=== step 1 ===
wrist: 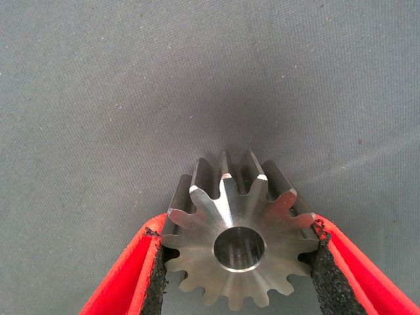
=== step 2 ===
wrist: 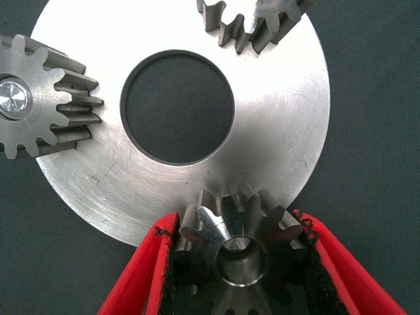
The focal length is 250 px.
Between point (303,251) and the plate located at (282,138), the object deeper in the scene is the plate located at (282,138).
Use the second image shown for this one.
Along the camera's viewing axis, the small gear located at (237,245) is 86mm out.
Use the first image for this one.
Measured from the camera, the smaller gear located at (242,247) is 81mm away.
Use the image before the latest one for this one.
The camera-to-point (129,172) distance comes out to 116mm.
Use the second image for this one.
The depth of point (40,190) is 123mm.
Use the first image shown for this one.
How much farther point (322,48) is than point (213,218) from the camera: 26mm.
